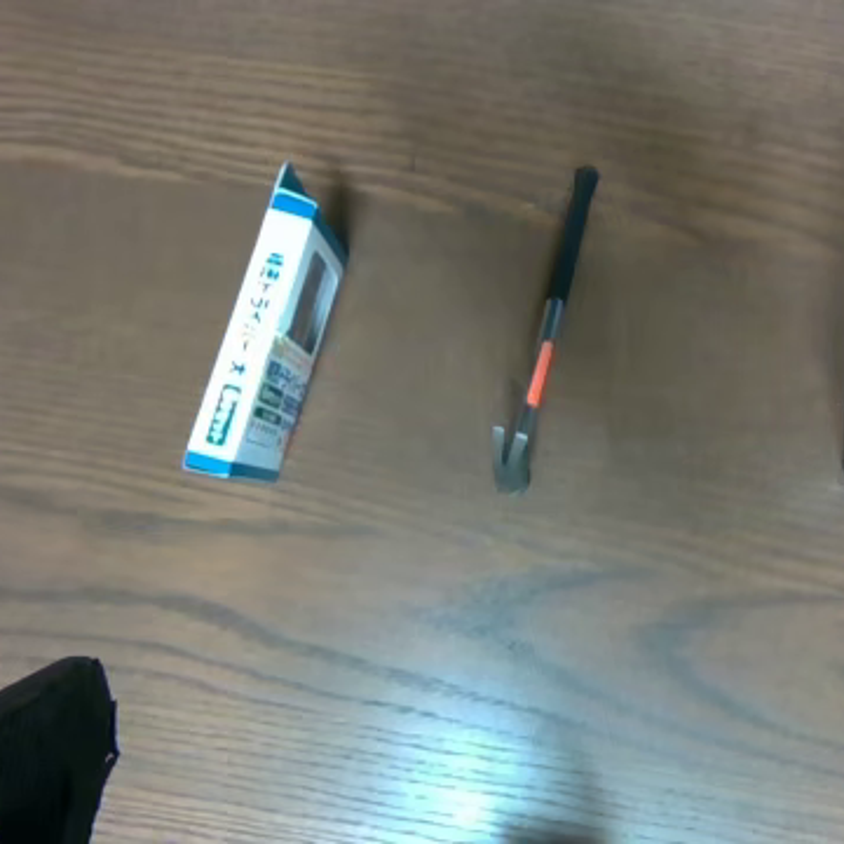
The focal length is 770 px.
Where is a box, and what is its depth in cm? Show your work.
Position in the image: (296, 270)
Endpoints: (227, 478), (318, 209)
Apparent size = √((318 − 227)² + (478 − 209)²) = 284 px
Physical size ≈ 13.0 cm
Distance from the camera = focal length × physical size / apparent size = 770 × 13.0 / 284 = 35.2 cm
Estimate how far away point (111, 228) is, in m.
0.435
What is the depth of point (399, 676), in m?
0.394
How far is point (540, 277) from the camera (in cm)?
42.4
